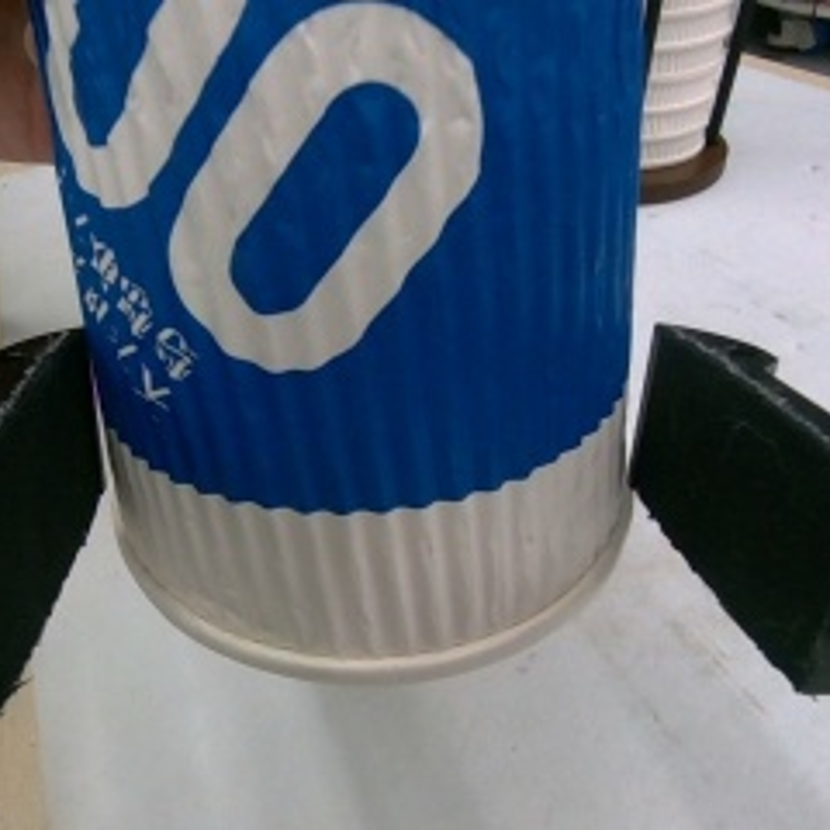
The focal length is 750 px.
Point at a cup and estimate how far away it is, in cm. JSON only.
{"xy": [351, 164], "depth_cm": 6.9}
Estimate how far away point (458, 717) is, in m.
0.18
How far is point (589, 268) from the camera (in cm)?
8.1
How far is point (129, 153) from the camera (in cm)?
7.5
